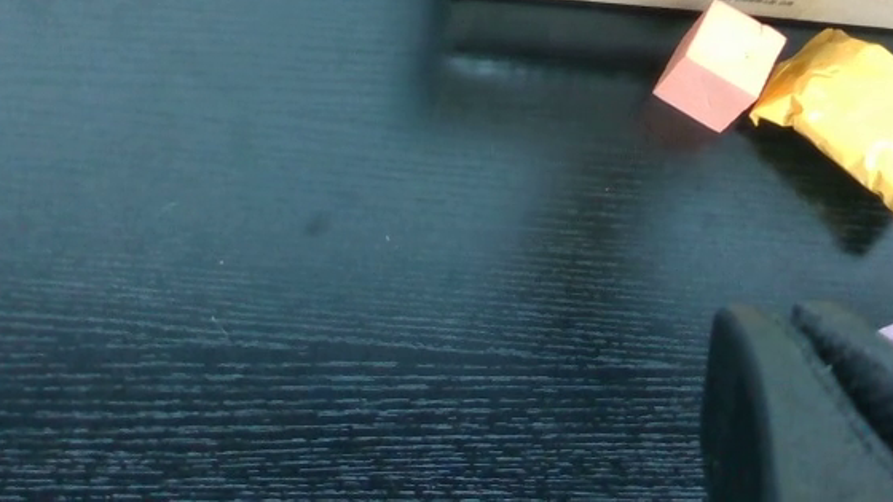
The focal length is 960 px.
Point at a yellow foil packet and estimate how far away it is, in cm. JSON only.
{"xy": [844, 91], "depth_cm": 43.8}
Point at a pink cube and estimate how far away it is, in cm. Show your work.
Location: (716, 75)
Edge pixels: (692, 116), (748, 18)
Size in the image = √((748 − 692)² + (116 − 18)²) = 113 px
Real size ≈ 5.0 cm
Depth = focal length × real size ÷ size in the image = 960 × 5.0 ÷ 113 = 42.5 cm
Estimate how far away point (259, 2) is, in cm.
44.3
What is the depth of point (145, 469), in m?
0.346
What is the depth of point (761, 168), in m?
0.443
